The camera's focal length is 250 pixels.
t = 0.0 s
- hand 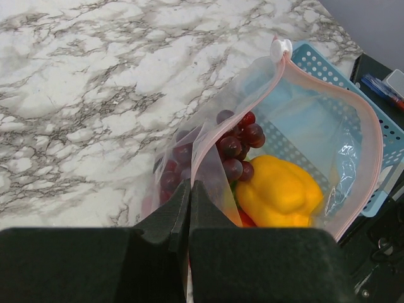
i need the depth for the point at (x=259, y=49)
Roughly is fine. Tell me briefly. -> Roughly 57 centimeters.
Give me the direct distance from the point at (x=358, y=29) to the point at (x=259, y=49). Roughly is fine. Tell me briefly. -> I'd say 33 centimeters.
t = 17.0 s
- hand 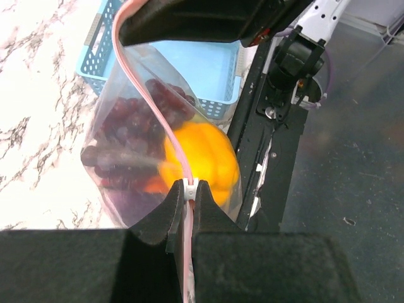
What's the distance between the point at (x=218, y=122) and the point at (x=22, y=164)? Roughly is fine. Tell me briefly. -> About 38 centimeters, straight-line.
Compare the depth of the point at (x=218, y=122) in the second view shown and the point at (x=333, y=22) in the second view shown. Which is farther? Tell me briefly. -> The point at (x=218, y=122) in the second view shown is more distant.
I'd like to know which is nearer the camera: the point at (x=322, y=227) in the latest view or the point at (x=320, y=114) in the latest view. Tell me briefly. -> I'd say the point at (x=322, y=227) in the latest view.
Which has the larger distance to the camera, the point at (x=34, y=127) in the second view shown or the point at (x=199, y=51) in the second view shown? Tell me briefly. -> It would be the point at (x=199, y=51) in the second view shown.
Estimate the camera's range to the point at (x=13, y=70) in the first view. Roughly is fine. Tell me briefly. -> Roughly 42 centimeters.
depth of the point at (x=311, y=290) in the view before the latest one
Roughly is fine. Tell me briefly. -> 3 centimeters, roughly.
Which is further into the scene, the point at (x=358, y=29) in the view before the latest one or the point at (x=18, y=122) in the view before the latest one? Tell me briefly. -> The point at (x=358, y=29) in the view before the latest one sits farther back.
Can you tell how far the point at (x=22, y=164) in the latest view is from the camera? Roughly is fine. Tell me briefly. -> I'd say 45 centimeters.
